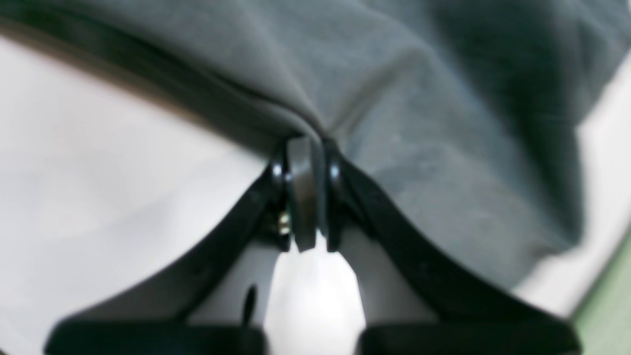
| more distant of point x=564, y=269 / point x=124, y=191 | Point x=564, y=269. |
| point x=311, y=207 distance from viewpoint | 3.8 inches. |
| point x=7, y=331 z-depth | 4.4 inches. |
